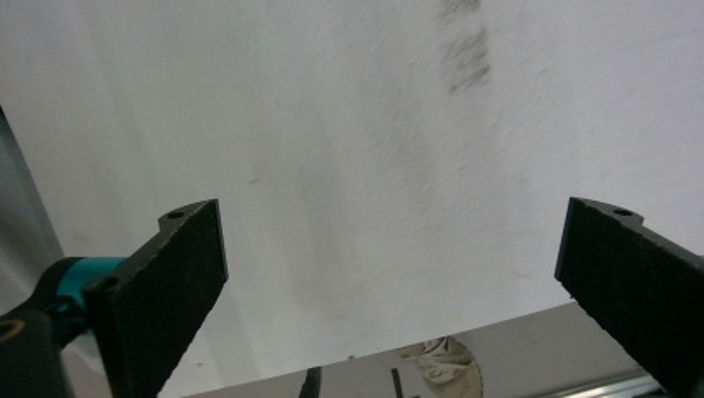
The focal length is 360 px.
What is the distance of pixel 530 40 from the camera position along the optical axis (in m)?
0.176

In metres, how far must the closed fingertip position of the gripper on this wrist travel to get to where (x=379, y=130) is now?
0.075

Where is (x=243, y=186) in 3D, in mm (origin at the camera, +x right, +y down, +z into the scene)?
(-53, -6, 177)

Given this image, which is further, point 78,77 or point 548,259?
point 548,259

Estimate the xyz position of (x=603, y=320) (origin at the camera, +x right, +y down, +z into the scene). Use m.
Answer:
(0.060, 0.029, 0.085)

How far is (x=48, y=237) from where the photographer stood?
0.872ft

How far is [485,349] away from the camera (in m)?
0.704

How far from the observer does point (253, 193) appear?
17.8 cm

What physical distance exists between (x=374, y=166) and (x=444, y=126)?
40 millimetres

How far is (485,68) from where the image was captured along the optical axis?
0.176 m

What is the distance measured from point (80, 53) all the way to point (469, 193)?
0.194 metres

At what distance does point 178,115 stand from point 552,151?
18.6 cm

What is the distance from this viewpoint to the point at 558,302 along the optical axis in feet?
0.646

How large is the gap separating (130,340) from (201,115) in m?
0.130

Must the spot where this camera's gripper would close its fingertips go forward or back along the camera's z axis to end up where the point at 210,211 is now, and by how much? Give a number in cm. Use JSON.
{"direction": "back", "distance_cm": 1.9}

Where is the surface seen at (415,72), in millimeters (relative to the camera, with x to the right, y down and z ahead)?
(31, -61, 174)

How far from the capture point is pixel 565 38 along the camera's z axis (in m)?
0.177

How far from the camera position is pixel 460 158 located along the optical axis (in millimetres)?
181

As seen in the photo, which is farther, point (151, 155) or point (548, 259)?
point (548, 259)

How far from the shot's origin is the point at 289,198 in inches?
7.04

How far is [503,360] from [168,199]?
2.394 ft

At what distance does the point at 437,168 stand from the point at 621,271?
0.352 feet

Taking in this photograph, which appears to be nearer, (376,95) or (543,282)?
(376,95)

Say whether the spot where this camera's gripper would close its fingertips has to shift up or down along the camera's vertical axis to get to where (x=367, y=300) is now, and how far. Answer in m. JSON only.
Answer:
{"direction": "down", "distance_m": 0.047}

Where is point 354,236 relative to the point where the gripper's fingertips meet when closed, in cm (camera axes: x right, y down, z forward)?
(-0.7, 1.3, 7.1)
